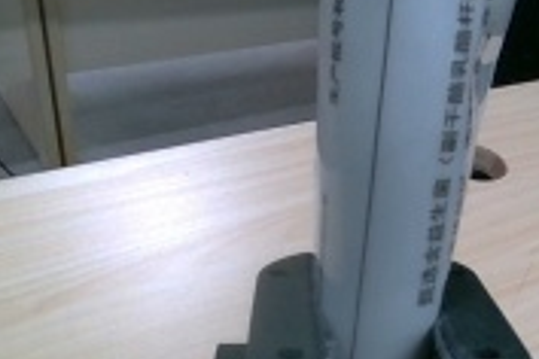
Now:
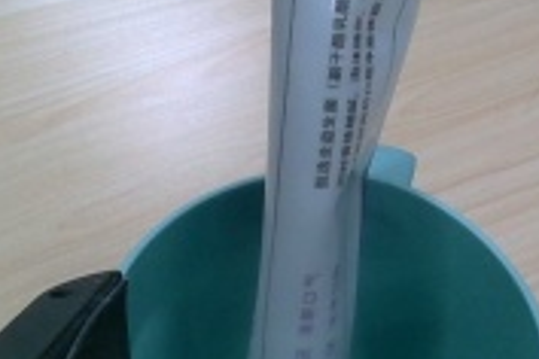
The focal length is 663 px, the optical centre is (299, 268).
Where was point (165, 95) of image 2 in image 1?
[158, 283]
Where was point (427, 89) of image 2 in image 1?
hidden
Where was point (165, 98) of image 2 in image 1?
[157, 286]
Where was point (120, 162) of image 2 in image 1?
[107, 352]
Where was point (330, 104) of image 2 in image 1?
moved
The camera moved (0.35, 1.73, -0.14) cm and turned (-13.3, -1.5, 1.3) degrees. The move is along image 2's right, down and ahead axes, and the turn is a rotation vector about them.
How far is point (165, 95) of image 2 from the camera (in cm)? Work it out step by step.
In image 1: (158, 283)
Lens distortion: small
Corrected for the turn = (158, 283) rotated by (13.3, 1.5, -1.3) degrees = (172, 130)
Disparity in y = 130 - 95 = 35 px
Pixels from centre = 130 - 268 = -138 px
Depth = (focal length · move down - pixels from centre · move ahead) / disparity = (663 · 1.73 - (-138) · (-0.14)) / 35 = (1146.99 - 19.32) / 35 = 1127.67 / 35 = 32.2 cm
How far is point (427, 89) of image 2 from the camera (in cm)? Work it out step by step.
In image 1: hidden, so can't triangulate
Estimated depth ≈ 33.1 cm
